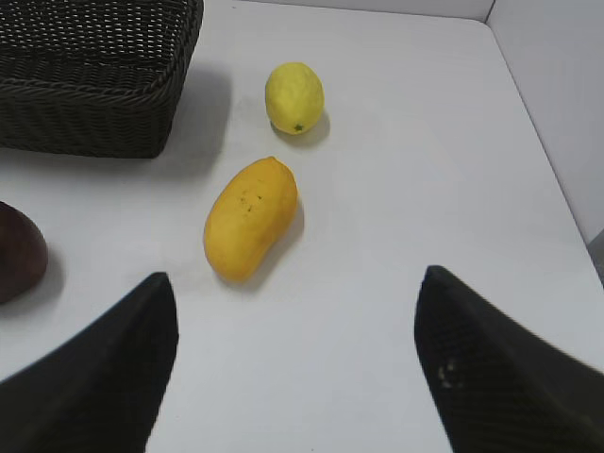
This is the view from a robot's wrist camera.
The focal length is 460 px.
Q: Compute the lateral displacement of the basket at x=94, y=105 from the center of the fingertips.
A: 16.3 cm left
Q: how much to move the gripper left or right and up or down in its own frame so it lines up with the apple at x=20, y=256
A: 19.9 cm left and 9.8 cm down
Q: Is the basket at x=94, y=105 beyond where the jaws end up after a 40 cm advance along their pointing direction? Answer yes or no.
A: no
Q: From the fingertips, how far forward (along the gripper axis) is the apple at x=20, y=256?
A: 20.0 cm
